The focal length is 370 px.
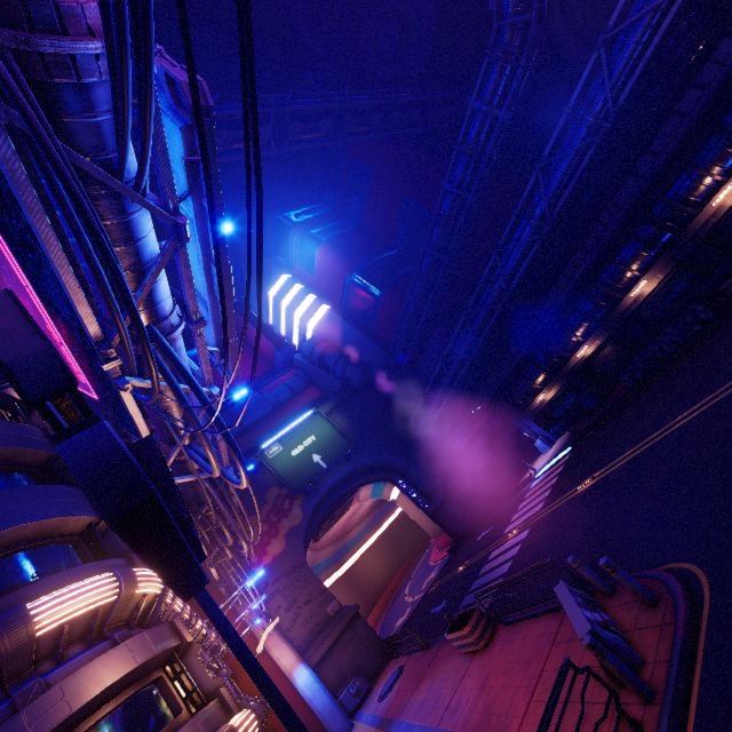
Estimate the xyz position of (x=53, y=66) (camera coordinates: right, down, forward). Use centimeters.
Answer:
(-384, -367, 449)

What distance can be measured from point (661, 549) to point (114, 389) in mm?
12760

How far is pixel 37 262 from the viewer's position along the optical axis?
18.8ft

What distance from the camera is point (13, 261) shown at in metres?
6.03

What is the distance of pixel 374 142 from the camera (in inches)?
1565

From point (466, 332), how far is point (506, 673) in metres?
21.8

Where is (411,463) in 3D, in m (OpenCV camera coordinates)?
(4.49, 9.73, 36.41)

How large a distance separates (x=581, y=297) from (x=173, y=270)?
194 feet

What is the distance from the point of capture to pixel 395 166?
39469 millimetres

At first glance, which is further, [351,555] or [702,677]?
[351,555]

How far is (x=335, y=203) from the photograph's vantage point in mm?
48281

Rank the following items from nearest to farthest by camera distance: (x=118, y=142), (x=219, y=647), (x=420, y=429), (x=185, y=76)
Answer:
(x=118, y=142)
(x=185, y=76)
(x=219, y=647)
(x=420, y=429)

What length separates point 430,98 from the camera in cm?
2988

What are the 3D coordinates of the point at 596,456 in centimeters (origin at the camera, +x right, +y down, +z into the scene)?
(1097, 433, 1742)

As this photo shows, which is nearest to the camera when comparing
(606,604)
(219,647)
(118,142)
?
(118,142)

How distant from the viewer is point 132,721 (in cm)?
827

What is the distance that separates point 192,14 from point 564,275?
66.3m

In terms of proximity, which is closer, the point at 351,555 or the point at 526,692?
the point at 526,692

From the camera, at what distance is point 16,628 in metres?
7.43

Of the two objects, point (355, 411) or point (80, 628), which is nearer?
point (80, 628)

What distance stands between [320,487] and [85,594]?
25237 mm

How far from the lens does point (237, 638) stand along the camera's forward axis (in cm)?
545

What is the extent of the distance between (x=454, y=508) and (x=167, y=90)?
116ft
